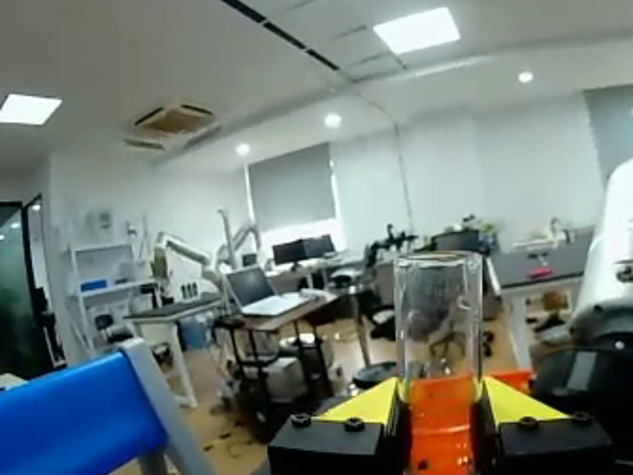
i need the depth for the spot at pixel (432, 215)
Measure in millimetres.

5117 millimetres

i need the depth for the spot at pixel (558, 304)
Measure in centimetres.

315 centimetres

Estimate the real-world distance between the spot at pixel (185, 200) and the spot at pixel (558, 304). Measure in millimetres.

4902 millimetres

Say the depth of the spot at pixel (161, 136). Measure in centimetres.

441 centimetres

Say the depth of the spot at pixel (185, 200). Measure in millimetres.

5572 millimetres

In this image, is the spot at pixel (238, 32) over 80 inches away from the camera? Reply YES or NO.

YES

